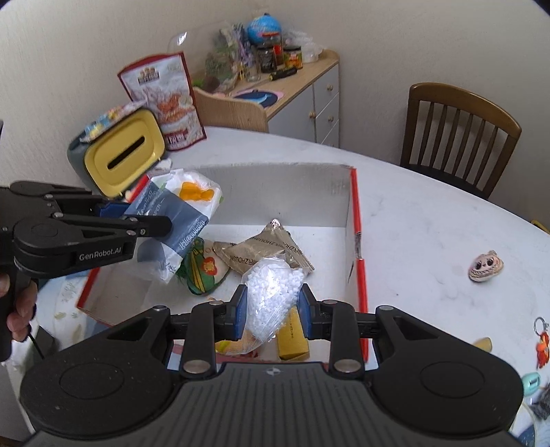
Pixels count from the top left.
nearer to lens (the table seen at (x=430, y=224) / the yellow block seen at (x=292, y=339)) = the yellow block
camera range to the tan sachet seen at (x=272, y=246) = 30.6 cm
estimated depth of the green pouch seen at (x=203, y=272) = 30.5 cm
depth to pixel (x=311, y=278) = 32.0 cm
depth at the box seen at (x=354, y=220) = 23.9 cm
the face charm seen at (x=485, y=266) depth value = 25.4 cm
